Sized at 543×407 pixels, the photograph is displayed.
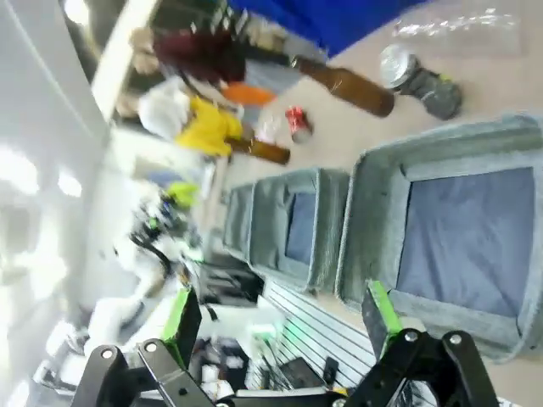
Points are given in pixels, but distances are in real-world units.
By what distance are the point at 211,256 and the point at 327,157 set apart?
69.00 inches

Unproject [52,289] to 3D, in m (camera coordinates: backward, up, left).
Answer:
(-3.087, -1.001, 2.764)

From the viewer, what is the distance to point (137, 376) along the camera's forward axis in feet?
0.308

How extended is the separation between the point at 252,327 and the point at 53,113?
307.6 cm

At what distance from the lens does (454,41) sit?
369 millimetres

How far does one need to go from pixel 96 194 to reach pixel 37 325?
275.9cm

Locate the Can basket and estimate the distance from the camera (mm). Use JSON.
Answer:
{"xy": [364, 228], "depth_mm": 441}

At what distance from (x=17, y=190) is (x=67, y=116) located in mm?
1299

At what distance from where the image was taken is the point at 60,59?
2.359m

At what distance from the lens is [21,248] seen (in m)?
2.246

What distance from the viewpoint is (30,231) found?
2.426 meters

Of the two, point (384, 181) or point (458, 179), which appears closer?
point (458, 179)

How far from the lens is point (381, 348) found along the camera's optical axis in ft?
0.362

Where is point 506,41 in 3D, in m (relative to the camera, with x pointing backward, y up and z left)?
(-0.280, 0.223, -0.311)

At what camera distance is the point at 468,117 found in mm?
344

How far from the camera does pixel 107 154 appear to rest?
4964 mm

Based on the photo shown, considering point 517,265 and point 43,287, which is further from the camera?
point 43,287

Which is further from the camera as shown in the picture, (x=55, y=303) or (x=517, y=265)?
(x=55, y=303)
